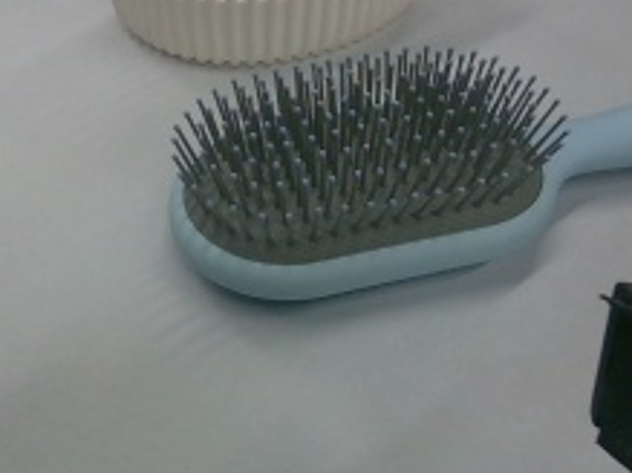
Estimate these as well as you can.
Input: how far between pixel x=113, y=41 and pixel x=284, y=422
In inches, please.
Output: ~8.1 in
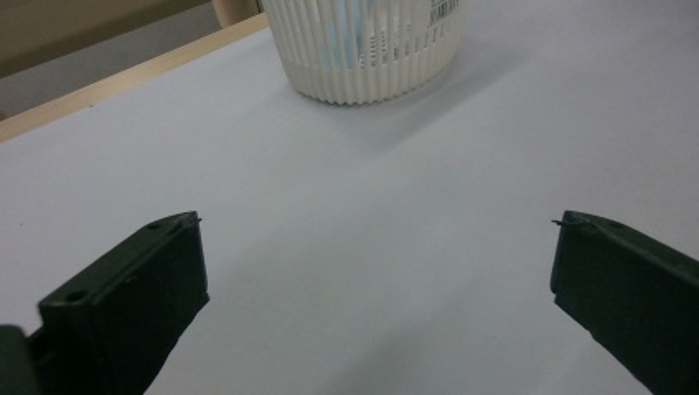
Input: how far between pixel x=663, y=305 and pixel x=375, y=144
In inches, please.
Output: ~7.3 in
